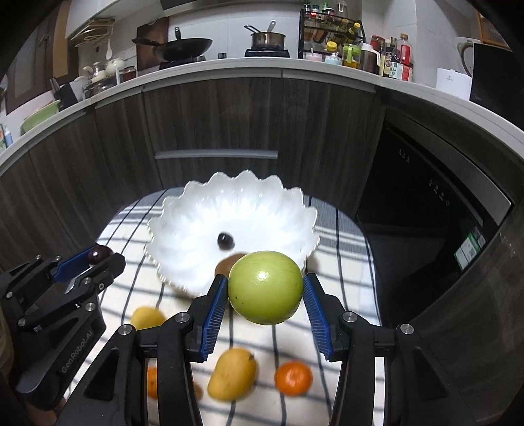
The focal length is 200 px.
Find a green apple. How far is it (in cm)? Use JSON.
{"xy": [265, 292], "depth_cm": 9.7}
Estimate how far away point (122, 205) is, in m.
1.082
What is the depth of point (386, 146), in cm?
59.7
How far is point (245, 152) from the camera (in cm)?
80.4
